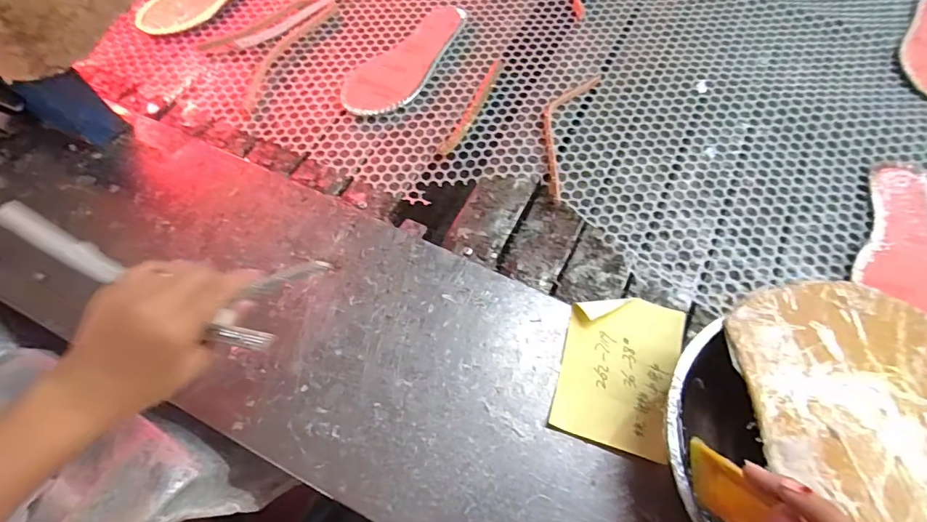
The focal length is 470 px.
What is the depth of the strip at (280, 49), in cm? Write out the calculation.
Edge pixels: (334, 2), (246, 111)
Real span: about 19.0 cm
Span in the image = sqrt((334 - 246)^2 + (111 - 2)^2) = 140 px
Depth = focal length * real span / span in the image = 470 * 19.0 / 140 = 63.8 cm
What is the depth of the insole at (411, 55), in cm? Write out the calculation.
Edge pixels: (342, 106), (466, 13)
Real span: about 20.7 cm
Span in the image = sqrt((466 - 342)^2 + (106 - 13)^2) = 155 px
Depth = focal length * real span / span in the image = 470 * 20.7 / 155 = 62.8 cm
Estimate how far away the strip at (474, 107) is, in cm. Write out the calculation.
Edge pixels: (502, 61), (443, 156)
Real span: about 14.2 cm
Span in the image = sqrt((502 - 443)^2 + (156 - 61)^2) = 112 px
Depth = focal length * real span / span in the image = 470 * 14.2 / 112 = 59.6 cm
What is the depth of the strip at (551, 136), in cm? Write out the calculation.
Edge pixels: (598, 75), (555, 202)
Real span: about 16.3 cm
Span in the image = sqrt((598 - 555)^2 + (202 - 75)^2) = 134 px
Depth = focal length * real span / span in the image = 470 * 16.3 / 134 = 57.2 cm
